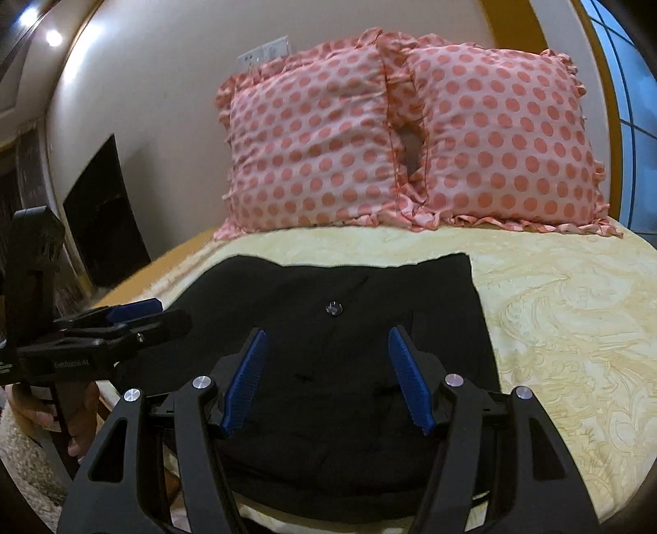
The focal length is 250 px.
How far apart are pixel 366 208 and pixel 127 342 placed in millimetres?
445

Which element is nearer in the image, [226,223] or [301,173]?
[301,173]

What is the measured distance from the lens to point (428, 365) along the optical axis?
8.3cm

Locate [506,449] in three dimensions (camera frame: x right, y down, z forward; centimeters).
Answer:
(5.2, 5.3, 4.5)

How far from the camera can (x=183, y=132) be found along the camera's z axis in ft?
2.289

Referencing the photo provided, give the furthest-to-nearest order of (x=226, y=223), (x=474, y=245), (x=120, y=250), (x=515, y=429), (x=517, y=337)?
(x=120, y=250) → (x=226, y=223) → (x=474, y=245) → (x=517, y=337) → (x=515, y=429)

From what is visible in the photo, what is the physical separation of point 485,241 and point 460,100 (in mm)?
256

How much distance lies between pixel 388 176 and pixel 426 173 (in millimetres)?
81

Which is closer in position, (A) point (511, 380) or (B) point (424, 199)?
(A) point (511, 380)

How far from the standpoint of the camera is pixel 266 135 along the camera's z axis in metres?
0.515

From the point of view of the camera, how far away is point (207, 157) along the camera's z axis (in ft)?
2.356

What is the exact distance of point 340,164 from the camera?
47.3 cm

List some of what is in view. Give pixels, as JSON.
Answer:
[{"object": "dark panel", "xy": [103, 218]}]

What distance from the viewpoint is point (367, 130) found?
442mm

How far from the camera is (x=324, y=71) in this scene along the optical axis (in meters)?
0.435

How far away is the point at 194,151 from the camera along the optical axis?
2.369ft

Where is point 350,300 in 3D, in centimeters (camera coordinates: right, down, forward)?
(2.0, 3.0, 23.0)

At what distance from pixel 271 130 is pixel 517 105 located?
0.515 metres
